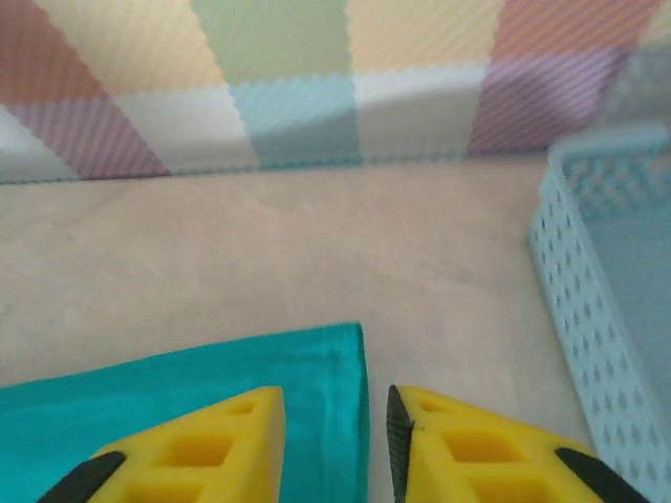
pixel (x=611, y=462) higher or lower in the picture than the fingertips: lower
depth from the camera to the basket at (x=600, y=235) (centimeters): 27
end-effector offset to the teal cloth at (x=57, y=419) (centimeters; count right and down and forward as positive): (-17, 13, 11)
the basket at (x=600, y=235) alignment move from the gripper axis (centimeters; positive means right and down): (18, 4)
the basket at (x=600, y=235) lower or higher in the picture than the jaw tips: higher
